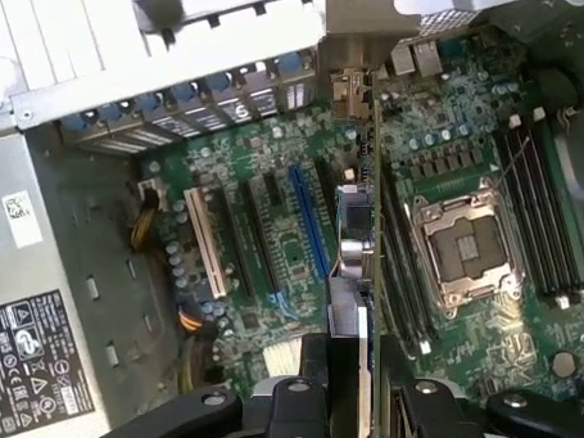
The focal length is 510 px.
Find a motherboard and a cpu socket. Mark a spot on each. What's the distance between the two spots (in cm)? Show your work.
Motherboard: at (487, 303), depth ≈ 40.6 cm
Cpu socket: at (466, 243), depth ≈ 40.3 cm
Gap in the image plane ≈ 5.2 cm
Depth gap = 40.6 - 40.3 = 0.3 cm
Distance = √(gap in the image plane² + depth gap²) = √(5.2² + 0.3²) = 5.2 cm
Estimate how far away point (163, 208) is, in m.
0.391
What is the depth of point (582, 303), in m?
0.410
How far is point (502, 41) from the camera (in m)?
0.403
